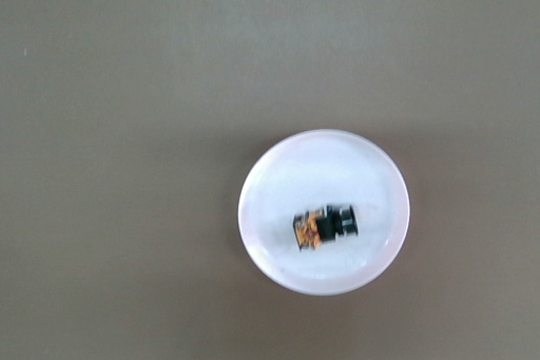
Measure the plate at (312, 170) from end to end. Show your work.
Physical size ≈ 18.6 cm
Opposite edges: (238, 212), (408, 212)
Apparent size = 408 − 238 = 170 px
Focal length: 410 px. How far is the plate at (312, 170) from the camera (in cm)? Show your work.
Depth = focal length × physical size / apparent size = 410 × 18.6 / 170 = 44.9 cm
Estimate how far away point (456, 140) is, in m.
0.436
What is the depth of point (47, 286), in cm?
48.2
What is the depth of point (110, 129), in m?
0.422
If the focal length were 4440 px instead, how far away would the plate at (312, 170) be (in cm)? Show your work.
Depth = focal length × physical size / apparent size = 4440 × 18.6 / 170 = 485.8 cm
